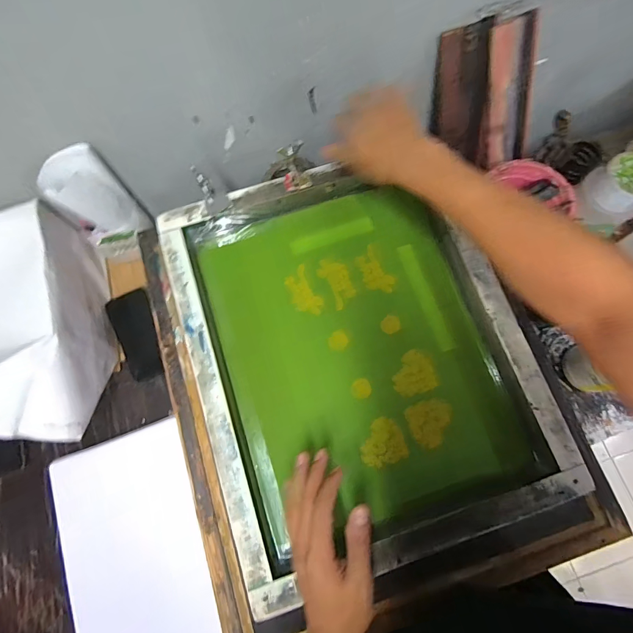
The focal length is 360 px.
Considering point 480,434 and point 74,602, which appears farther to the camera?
point 74,602

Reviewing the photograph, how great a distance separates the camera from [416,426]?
18.46 inches

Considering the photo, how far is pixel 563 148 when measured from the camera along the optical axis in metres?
0.621

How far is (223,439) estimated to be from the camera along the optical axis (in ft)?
1.412

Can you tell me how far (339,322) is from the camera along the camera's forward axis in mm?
504

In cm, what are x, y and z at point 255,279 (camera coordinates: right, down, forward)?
(-8.8, -5.2, 53.1)

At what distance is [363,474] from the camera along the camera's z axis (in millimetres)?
452

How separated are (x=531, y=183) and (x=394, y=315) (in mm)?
357

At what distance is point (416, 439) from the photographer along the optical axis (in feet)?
1.522

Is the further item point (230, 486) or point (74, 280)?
point (74, 280)

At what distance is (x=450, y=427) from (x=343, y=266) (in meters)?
0.262

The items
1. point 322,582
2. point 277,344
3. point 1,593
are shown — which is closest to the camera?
point 322,582

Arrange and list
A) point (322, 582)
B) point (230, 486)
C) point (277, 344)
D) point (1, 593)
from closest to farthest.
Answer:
point (322, 582), point (230, 486), point (277, 344), point (1, 593)

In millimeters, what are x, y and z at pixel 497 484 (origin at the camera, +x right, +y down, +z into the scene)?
(222, 206, 434)

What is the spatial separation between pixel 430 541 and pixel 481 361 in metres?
0.235

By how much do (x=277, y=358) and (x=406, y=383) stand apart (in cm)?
17.8

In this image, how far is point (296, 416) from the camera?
47.3cm

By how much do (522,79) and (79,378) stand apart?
32.94 inches

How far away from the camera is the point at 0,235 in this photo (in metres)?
0.603

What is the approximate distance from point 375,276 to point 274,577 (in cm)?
38.8

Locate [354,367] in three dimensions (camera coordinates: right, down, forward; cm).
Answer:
(5.3, 7.0, 49.2)

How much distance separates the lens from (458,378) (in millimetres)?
482
